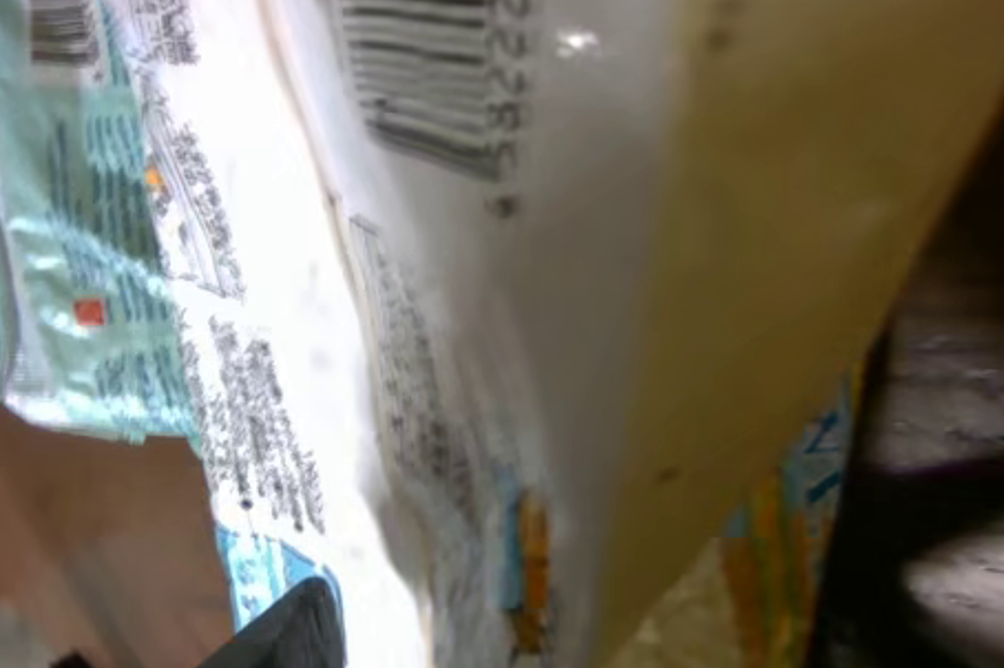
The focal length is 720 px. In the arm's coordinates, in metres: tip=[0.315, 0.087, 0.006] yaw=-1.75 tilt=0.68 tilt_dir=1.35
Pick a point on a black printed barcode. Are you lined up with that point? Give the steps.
Black printed barcode: at (60, 7)
Going straight down, the gripper lands at: (642, 545)
Offset right in the picture ≈ -0.109 m
Offset up in the picture ≈ 0.079 m
Picture right, in the arm's axes = (cos(yaw), sin(yaw)) = (cos(-1.75), sin(-1.75)) = (-0.178, -0.984)
Picture up, in the arm's axes = (-sin(yaw), cos(yaw)) = (0.984, -0.178)
Move = offset right × picture right + offset up × picture up = -0.109 × (-0.178, -0.984) + 0.079 × (0.984, -0.178) = (0.097, 0.093) m
New position = tip + move = (0.315, 0.087) + (0.097, 0.093) = (0.412, 0.180) m
Distance to move = √(0.097² + 0.093²) = 0.134 m
Lined up (within 0.02 m)? 0.134 ≥ 0.02, so no
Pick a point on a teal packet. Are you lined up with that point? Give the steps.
Teal packet: at (12, 94)
Going straight down, the gripper lands at: (642, 545)
Offset right in the picture ≈ -0.117 m
Offset up in the picture ≈ 0.064 m
Picture right, in the arm's axes = (cos(yaw), sin(yaw)) = (cos(-1.75), sin(-1.75)) = (-0.178, -0.984)
Picture up, in the arm's axes = (-sin(yaw), cos(yaw)) = (0.984, -0.178)
Move = offset right × picture right + offset up × picture up = -0.117 × (-0.178, -0.984) + 0.064 × (0.984, -0.178) = (0.084, 0.104) m
New position = tip + move = (0.315, 0.087) + (0.084, 0.104) = (0.399, 0.191) m
Distance to move = √(0.084² + 0.104²) = 0.134 m
Lined up (within 0.02 m)? 0.134 ≥ 0.02, so no
